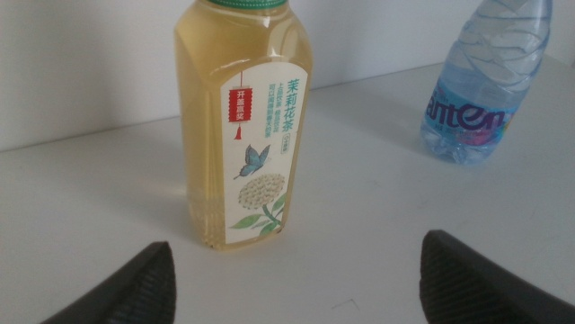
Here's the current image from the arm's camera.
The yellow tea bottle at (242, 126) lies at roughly 188 mm from the camera.
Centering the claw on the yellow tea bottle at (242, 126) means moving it 25 mm left and 17 mm up.
